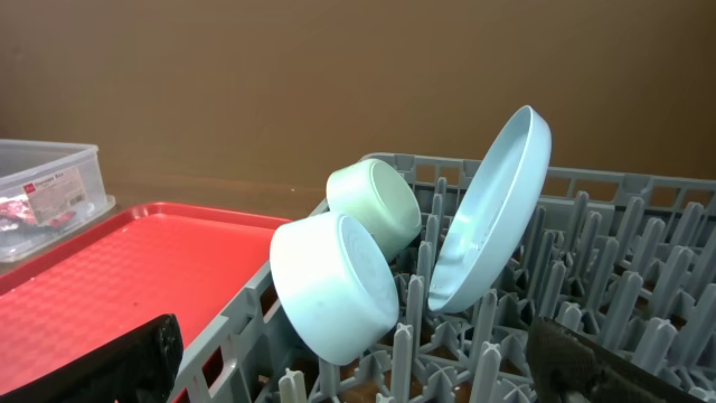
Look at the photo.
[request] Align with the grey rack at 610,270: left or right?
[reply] Right.
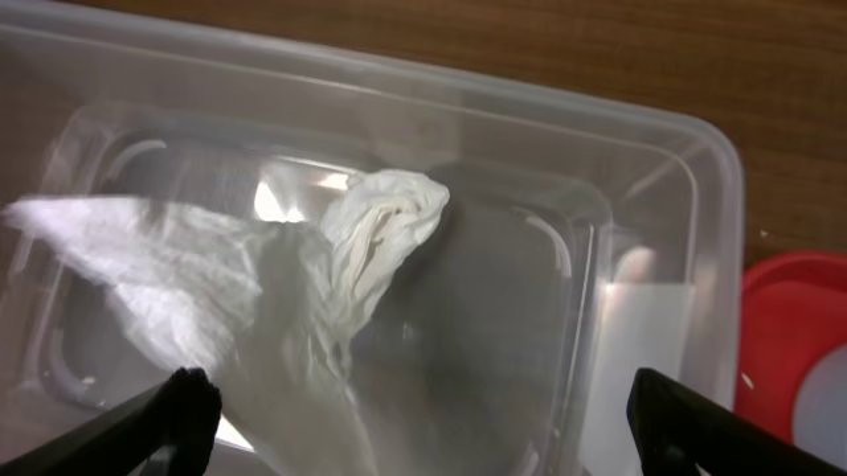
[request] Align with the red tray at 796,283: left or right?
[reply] Right.
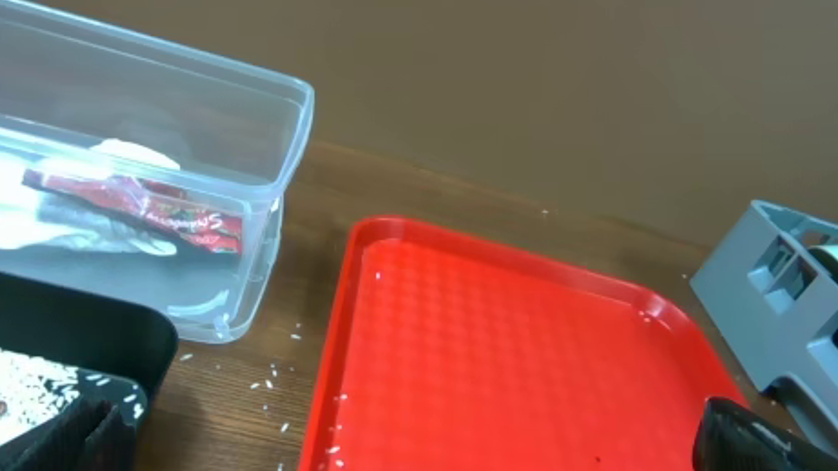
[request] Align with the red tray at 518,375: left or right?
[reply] Right.
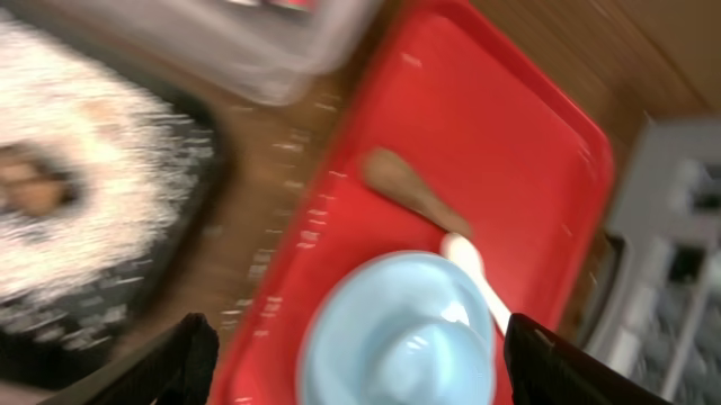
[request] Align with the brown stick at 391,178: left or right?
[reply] Right.
